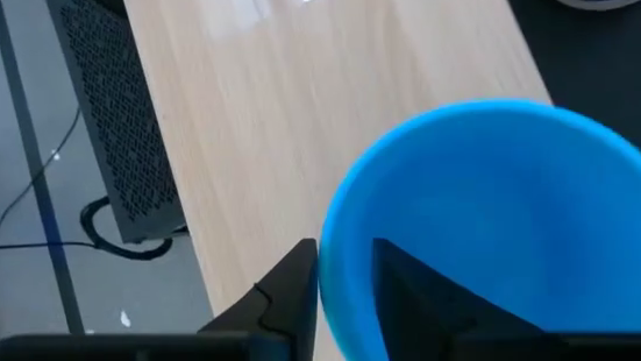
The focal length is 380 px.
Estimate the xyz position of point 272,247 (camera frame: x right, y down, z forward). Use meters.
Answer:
(-0.026, 0.036, 0.204)

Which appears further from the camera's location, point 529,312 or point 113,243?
point 113,243

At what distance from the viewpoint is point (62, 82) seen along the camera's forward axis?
1545 mm

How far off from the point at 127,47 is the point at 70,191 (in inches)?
40.03

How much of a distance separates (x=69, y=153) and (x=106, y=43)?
3.151ft

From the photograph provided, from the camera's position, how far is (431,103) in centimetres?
18.9

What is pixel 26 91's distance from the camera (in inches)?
62.74

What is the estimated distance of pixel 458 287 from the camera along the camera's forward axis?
0.074 metres

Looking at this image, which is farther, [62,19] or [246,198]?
[62,19]

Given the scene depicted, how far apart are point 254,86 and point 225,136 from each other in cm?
3.3

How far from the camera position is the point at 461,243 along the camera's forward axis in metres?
0.138

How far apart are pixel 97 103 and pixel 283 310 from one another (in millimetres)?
852

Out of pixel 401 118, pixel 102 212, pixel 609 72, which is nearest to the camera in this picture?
pixel 401 118

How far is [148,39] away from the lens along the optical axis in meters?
0.232

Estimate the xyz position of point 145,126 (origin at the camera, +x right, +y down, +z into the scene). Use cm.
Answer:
(-34.3, -10.6, 73.2)

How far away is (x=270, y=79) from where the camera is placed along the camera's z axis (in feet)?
0.693

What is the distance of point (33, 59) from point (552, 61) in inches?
77.65

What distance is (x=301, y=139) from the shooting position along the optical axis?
0.671 feet

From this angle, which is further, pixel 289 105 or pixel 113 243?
pixel 113 243

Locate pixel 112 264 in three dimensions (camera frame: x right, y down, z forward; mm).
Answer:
(-803, 325, 1412)

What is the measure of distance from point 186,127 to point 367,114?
0.348 feet

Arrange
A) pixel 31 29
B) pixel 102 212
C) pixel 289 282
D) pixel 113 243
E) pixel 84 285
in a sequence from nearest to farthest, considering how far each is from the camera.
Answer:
pixel 289 282, pixel 113 243, pixel 102 212, pixel 84 285, pixel 31 29

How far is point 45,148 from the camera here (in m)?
1.541
